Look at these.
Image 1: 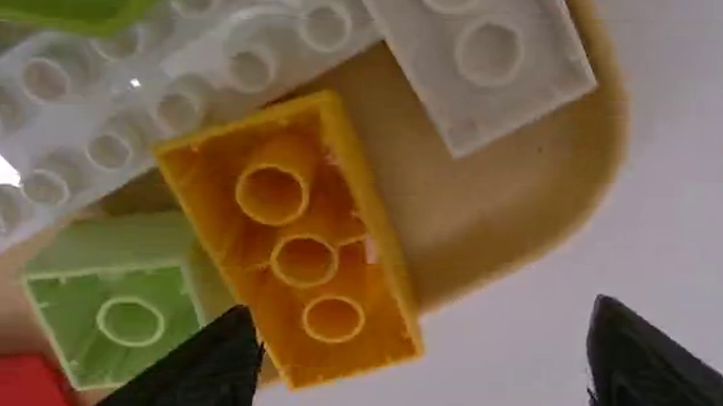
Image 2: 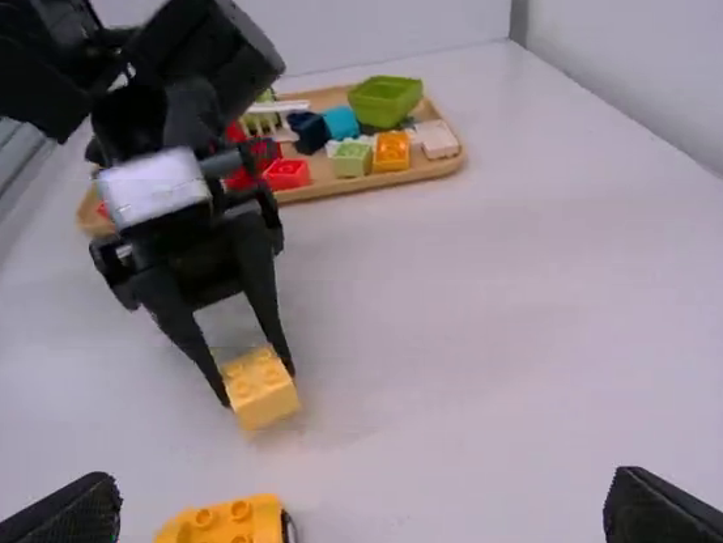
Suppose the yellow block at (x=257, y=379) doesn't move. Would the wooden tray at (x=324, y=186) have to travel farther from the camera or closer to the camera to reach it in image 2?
closer
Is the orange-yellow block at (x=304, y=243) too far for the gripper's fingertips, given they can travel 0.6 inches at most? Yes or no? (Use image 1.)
yes
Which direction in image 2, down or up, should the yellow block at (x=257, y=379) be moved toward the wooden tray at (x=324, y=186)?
up
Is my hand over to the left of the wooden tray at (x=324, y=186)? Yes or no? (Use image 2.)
no
